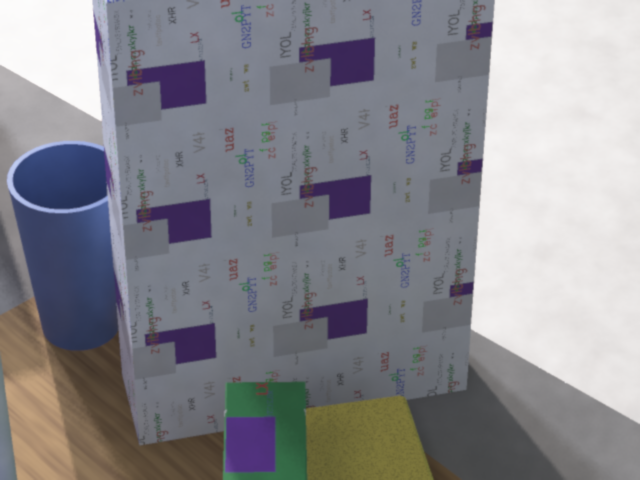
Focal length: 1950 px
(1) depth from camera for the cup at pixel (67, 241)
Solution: roughly 109.7 cm
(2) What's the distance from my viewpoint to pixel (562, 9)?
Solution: roughly 279.1 cm
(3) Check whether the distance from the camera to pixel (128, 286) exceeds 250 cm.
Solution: no
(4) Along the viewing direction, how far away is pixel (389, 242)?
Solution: roughly 104.9 cm
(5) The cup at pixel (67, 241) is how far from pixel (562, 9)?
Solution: roughly 179.4 cm
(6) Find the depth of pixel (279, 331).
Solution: roughly 107.0 cm
